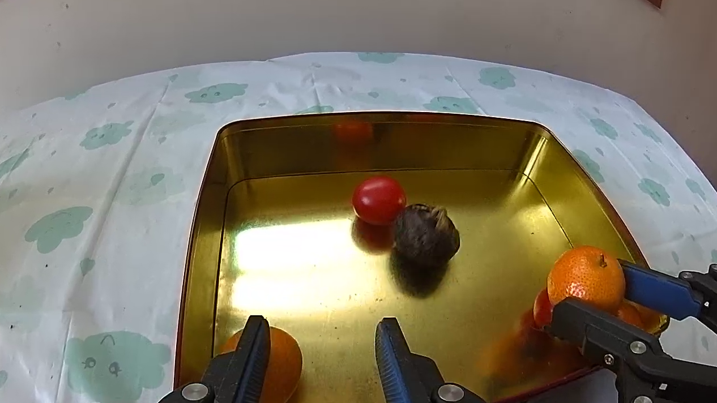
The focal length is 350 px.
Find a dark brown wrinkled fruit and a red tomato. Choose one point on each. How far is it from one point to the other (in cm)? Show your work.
Dark brown wrinkled fruit: at (427, 239), depth ≈ 17.6 cm
Red tomato: at (380, 198), depth ≈ 19.7 cm
Difference in the image plane ≈ 3.2 cm
Depth difference = 19.7 − 17.6 = 2.1 cm
Straight-line distance = √(difference in the image plane² + depth difference²) = √(3.2² + 2.1²) = 3.8 cm
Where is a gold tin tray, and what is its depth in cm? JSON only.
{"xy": [279, 247], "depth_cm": 20.3}
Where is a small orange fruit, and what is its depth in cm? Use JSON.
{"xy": [584, 272], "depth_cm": 12.1}
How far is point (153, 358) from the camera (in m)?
0.156
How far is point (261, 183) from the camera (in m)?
0.238
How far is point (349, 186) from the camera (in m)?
0.237
